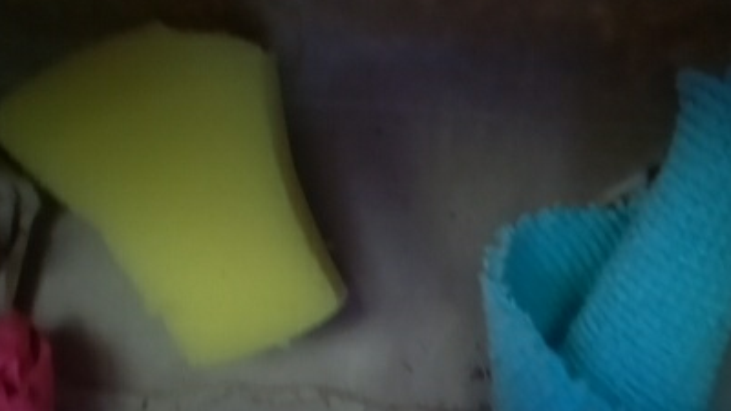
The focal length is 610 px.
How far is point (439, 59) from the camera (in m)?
0.115
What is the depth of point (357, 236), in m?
0.124
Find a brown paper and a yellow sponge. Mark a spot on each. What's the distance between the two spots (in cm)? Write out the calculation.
Brown paper: pixel (2, 216), depth ≈ 10.8 cm
Yellow sponge: pixel (174, 187), depth ≈ 9.4 cm
Difference in the image plane ≈ 4.0 cm
Depth difference = 10.8 - 9.4 = 1.4 cm
Straight-line distance = sqrt(difference in the image plane^2 + depth difference^2) = sqrt(4.0^2 + 1.4^2) = 4.2 cm
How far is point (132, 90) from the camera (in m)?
0.092
